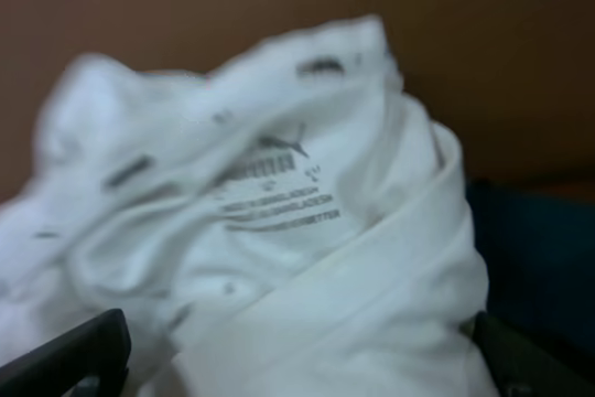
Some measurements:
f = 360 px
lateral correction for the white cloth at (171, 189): left
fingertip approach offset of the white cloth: 22 millimeters
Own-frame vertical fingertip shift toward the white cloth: up
